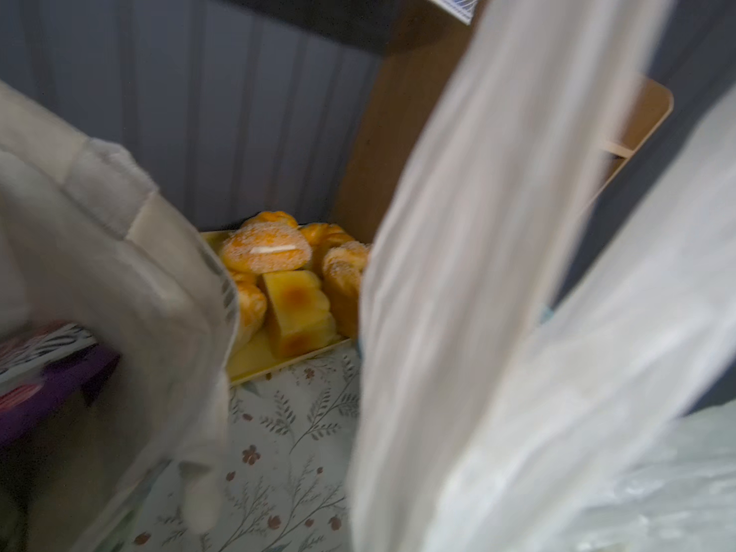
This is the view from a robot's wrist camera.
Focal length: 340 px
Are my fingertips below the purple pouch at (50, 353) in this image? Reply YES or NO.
YES

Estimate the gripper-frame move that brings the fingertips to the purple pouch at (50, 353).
left: 20.7cm, down: 3.2cm, forward: 11.1cm

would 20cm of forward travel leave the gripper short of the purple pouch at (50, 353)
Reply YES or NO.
NO

